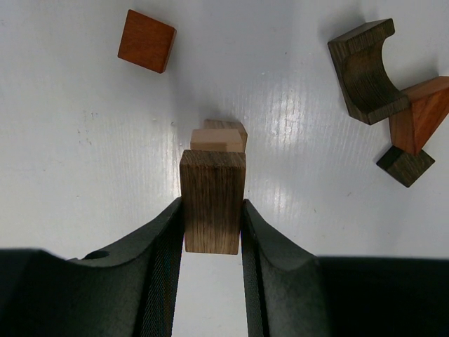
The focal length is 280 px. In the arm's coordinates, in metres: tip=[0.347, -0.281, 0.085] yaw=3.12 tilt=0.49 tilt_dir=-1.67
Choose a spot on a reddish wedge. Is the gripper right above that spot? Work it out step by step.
Reddish wedge: pixel (421, 112)
Going straight down, the gripper lands at: (212, 202)
Gap right in the image: about 0.142 m
Gap up in the image: about 0.040 m
Image right, in the arm's axes = (cos(yaw), sin(yaw)) = (cos(3.12), sin(3.12)) = (-1.000, 0.022)
Image up, in the arm's axes = (-sin(yaw), cos(yaw)) = (-0.022, -1.000)
Move = gap right * image right + gap up * image up = 0.142 * (-1.000, 0.022) + 0.040 * (-0.022, -1.000) = (-0.143, -0.037) m
New position = tip + move = (0.347, -0.281) + (-0.143, -0.037) = (0.204, -0.318) m
Distance to move = sqrt((-0.143)^2 + (-0.037)^2) = 0.148 m
Lined up (within 0.02 m)? 0.148 >= 0.02, so no
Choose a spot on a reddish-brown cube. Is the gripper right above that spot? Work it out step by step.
Reddish-brown cube: pixel (145, 41)
Going straight down, the gripper lands at: (212, 202)
Gap right in the image: about -0.042 m
Gap up in the image: about 0.082 m
Image right, in the arm's axes = (cos(yaw), sin(yaw)) = (cos(3.12), sin(3.12)) = (-1.000, 0.022)
Image up, in the arm's axes = (-sin(yaw), cos(yaw)) = (-0.022, -1.000)
Move = gap right * image right + gap up * image up = -0.042 * (-1.000, 0.022) + 0.082 * (-0.022, -1.000) = (0.040, -0.083) m
New position = tip + move = (0.347, -0.281) + (0.040, -0.083) = (0.387, -0.364) m
Distance to move = sqrt(0.040^2 + (-0.083)^2) = 0.092 m
Lined up (within 0.02 m)? 0.092 >= 0.02, so no
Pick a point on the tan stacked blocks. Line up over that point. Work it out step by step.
Tan stacked blocks: pixel (219, 138)
Going straight down, the gripper lands at: (212, 202)
Gap right in the image: about 0.004 m
Gap up in the image: about 0.029 m
Image right, in the arm's axes = (cos(yaw), sin(yaw)) = (cos(3.12), sin(3.12)) = (-1.000, 0.022)
Image up, in the arm's axes = (-sin(yaw), cos(yaw)) = (-0.022, -1.000)
Move = gap right * image right + gap up * image up = 0.004 * (-1.000, 0.022) + 0.029 * (-0.022, -1.000) = (-0.005, -0.029) m
New position = tip + move = (0.347, -0.281) + (-0.005, -0.029) = (0.342, -0.310) m
Distance to move = sqrt((-0.005)^2 + (-0.029)^2) = 0.029 m
Lined up before the move (within 0.02 m)? 0.029 >= 0.02, so no
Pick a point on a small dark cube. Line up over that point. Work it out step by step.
Small dark cube: pixel (405, 165)
Going straight down, the gripper lands at: (212, 202)
Gap right in the image: about 0.153 m
Gap up in the image: about -0.005 m (as if seen from straight overhead; perspective puts the point's pixel above the landing spot)
Image right, in the arm's axes = (cos(yaw), sin(yaw)) = (cos(3.12), sin(3.12)) = (-1.000, 0.022)
Image up, in the arm's axes = (-sin(yaw), cos(yaw)) = (-0.022, -1.000)
Move = gap right * image right + gap up * image up = 0.153 * (-1.000, 0.022) + (-0.005) * (-0.022, -1.000) = (-0.153, 0.008) m
New position = tip + move = (0.347, -0.281) + (-0.153, 0.008) = (0.194, -0.273) m
Distance to move = sqrt((-0.153)^2 + 0.008^2) = 0.153 m
Lined up before the move (within 0.02 m)? 0.153 >= 0.02, so no
